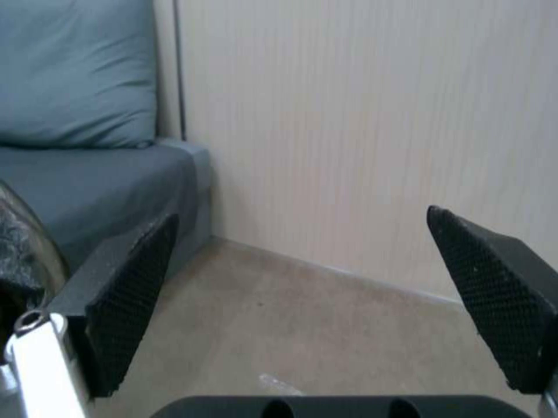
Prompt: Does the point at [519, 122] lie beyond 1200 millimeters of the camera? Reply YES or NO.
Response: NO

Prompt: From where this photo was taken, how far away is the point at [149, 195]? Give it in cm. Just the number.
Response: 70.8

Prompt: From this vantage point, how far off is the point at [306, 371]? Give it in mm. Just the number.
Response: 641

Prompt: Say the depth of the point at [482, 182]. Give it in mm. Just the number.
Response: 718

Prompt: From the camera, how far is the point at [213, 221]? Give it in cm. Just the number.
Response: 110.4

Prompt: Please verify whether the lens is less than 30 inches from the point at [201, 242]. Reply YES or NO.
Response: NO

